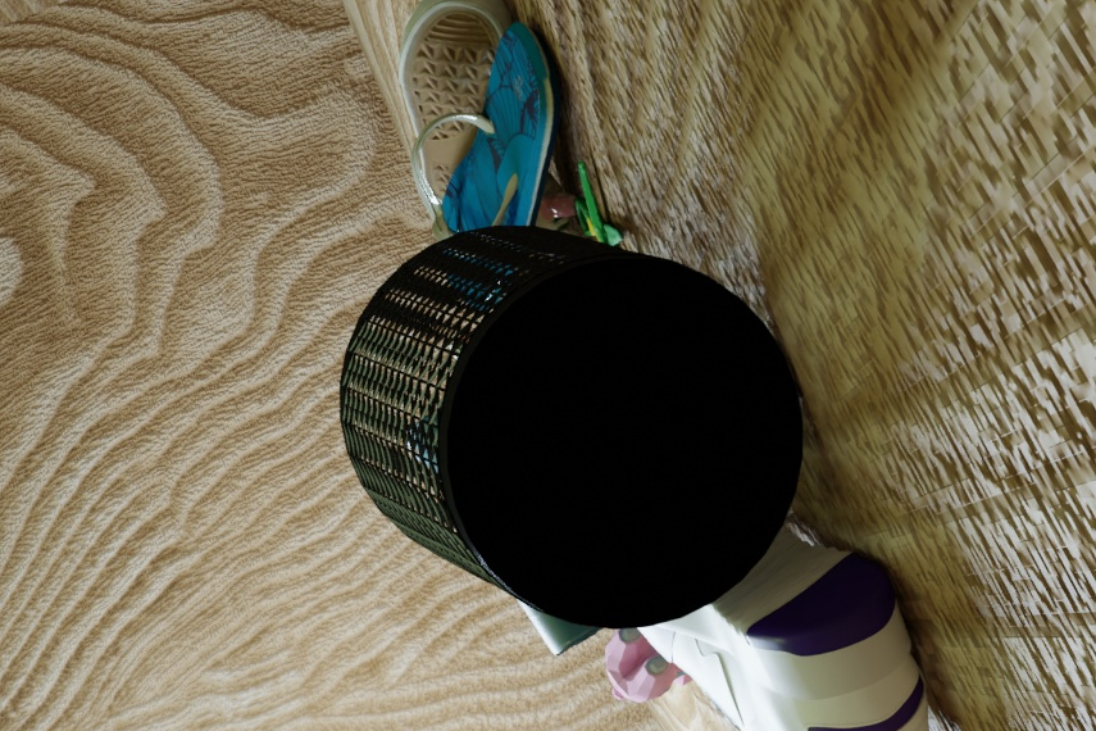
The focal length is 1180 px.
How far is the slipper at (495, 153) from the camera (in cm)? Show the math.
Edges: (513, 23), (466, 233)
Actual size parallel to the image plane ~ 15.8 cm
Size in the image = sqrt((513 - 466)**2 + (233 - 23)**2) = 215 px
Depth = focal length * actual size / size in the image = 1180 * 15.8 / 215 = 86.7 cm
